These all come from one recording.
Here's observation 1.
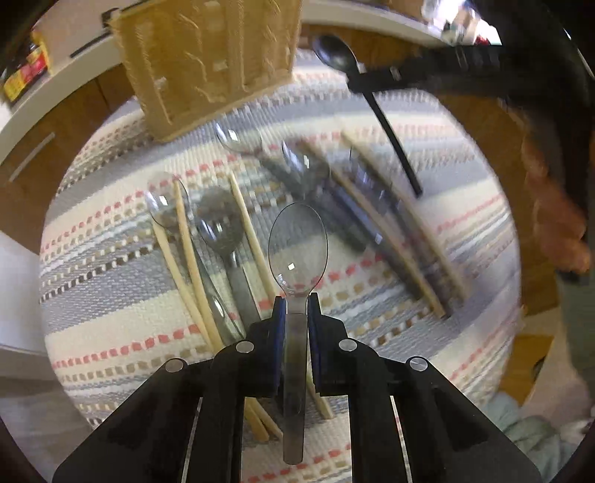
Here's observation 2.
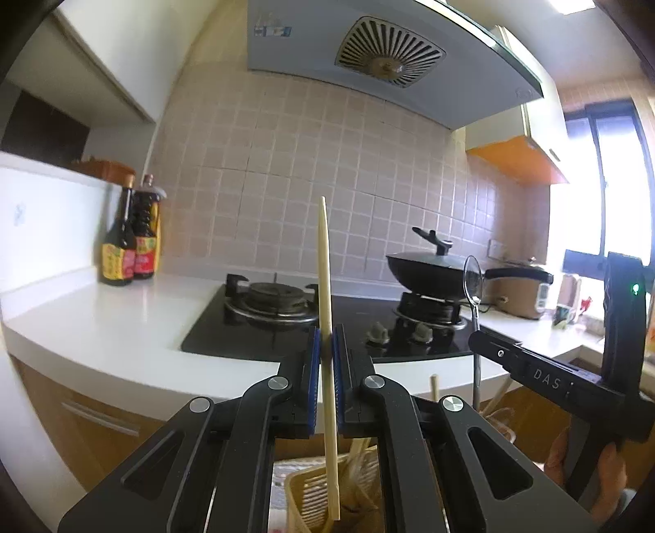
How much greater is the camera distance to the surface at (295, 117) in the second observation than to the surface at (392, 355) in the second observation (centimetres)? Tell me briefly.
Roughly 36.5 centimetres farther from the camera.
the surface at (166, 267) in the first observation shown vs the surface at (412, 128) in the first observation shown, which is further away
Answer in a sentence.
That's the surface at (412, 128) in the first observation shown.
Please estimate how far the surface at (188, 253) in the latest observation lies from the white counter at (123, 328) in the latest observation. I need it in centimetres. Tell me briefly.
Just about 49.2 centimetres.
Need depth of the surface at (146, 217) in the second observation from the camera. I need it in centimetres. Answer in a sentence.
It's about 55.6 centimetres away.
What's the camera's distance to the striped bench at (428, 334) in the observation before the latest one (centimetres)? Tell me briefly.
About 15.3 centimetres.
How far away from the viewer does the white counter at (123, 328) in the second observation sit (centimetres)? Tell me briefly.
Depth: 29.0 centimetres.
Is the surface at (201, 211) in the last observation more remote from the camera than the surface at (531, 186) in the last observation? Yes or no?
no
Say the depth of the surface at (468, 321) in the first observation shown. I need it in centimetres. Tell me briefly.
Looks like 16.0 centimetres.
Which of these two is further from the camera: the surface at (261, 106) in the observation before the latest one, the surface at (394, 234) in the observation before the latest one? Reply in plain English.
The surface at (261, 106) in the observation before the latest one, by depth.
